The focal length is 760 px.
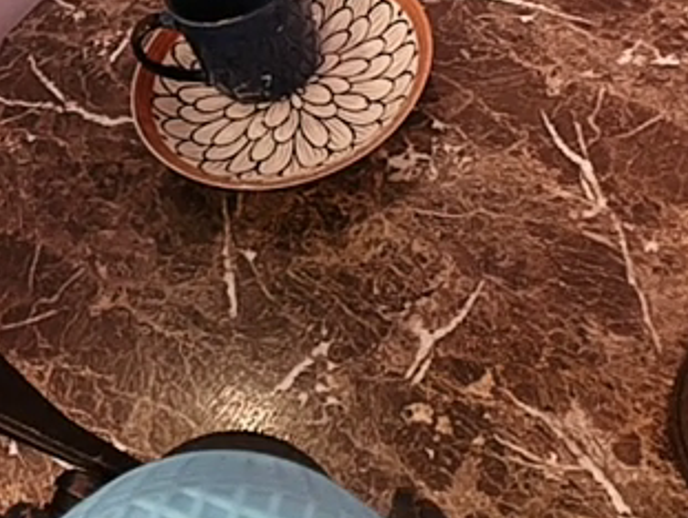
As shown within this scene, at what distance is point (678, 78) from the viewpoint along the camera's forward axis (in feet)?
1.51

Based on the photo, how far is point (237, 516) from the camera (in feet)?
0.27

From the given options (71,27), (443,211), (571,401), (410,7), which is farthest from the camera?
(71,27)

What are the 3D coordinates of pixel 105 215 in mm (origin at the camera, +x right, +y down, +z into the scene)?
(-161, -28, 492)

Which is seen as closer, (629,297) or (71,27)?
(629,297)

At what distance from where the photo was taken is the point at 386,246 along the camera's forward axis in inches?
17.49

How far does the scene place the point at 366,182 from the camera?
0.47 meters

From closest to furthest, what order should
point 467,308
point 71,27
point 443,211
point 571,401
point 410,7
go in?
point 571,401, point 467,308, point 443,211, point 410,7, point 71,27

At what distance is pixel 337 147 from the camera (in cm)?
47.1

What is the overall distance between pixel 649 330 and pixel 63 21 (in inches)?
20.75

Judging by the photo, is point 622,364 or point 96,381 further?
point 96,381

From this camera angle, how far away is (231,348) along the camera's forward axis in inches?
16.94

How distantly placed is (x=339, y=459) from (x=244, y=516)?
1.033 feet

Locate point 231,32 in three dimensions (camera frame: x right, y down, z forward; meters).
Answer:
(-0.066, -0.135, 0.435)

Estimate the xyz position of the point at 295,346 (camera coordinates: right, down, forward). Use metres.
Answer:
(-0.027, 0.049, 0.424)

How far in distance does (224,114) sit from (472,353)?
0.766 feet

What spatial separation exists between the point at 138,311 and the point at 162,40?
0.20 meters

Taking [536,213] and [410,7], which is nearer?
[536,213]

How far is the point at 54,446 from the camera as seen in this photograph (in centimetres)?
19.5

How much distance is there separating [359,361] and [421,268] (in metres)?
0.07

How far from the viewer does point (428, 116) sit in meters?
0.48

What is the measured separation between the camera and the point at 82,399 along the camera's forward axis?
429mm

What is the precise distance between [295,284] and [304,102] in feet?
0.42
